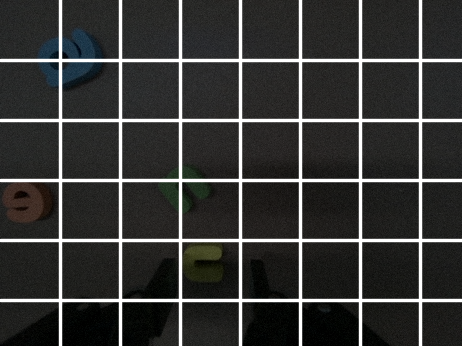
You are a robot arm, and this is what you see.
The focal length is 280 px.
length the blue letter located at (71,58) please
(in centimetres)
~4 cm

